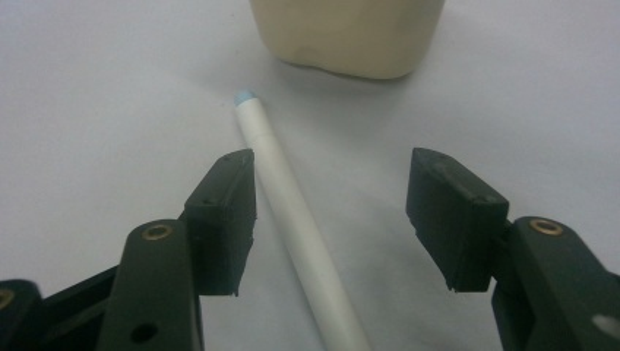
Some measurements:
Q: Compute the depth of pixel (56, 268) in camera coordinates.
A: 12.3 cm
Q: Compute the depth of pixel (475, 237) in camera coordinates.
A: 7.3 cm
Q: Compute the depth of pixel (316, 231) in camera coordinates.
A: 11.8 cm
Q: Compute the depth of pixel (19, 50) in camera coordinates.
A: 18.8 cm
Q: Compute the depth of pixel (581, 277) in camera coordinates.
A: 5.6 cm
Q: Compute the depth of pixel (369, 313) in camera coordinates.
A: 10.7 cm
